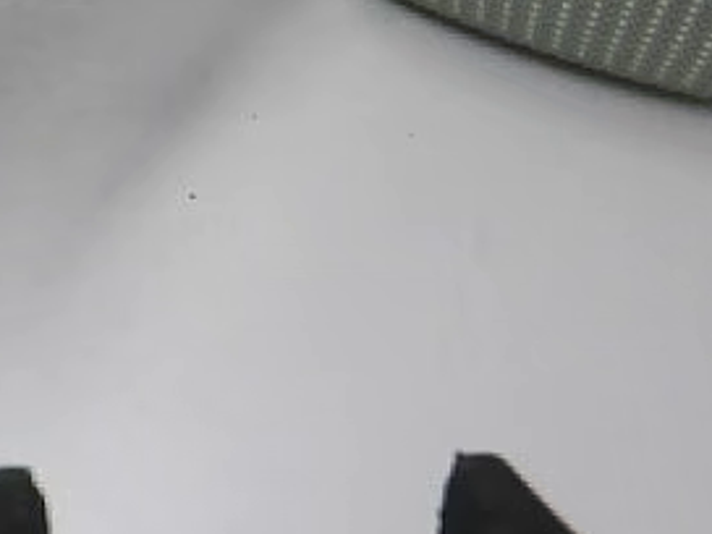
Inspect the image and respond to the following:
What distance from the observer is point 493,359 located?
1.356 ft

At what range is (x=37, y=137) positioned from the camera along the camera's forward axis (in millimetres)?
456

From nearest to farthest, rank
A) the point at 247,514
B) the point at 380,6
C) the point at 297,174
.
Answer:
the point at 247,514 < the point at 297,174 < the point at 380,6

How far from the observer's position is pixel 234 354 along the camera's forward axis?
403 mm

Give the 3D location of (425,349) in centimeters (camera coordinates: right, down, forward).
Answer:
(2.2, 2.6, 41.3)

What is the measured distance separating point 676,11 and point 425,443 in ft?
0.614

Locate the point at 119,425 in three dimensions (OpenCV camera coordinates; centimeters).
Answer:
(-7.2, 4.8, 38.3)

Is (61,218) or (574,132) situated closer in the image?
(61,218)

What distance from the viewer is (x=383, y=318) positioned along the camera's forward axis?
42.0 cm

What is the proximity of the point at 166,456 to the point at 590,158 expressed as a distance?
198 millimetres

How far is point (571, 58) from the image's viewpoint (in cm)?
50.4

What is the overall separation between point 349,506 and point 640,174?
7.04 inches

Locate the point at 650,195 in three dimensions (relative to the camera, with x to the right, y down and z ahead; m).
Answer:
(0.105, -0.026, 0.469)

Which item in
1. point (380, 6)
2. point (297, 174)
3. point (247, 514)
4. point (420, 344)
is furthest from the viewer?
point (380, 6)

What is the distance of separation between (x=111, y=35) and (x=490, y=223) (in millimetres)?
166

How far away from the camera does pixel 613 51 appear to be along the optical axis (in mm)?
492

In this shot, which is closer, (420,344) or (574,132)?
(420,344)

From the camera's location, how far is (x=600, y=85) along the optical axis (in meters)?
0.505

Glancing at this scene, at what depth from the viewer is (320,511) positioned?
0.371 meters

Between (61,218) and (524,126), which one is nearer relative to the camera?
(61,218)

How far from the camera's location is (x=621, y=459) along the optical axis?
0.394 meters

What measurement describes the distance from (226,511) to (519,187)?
168 mm

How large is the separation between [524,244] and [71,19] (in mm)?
198
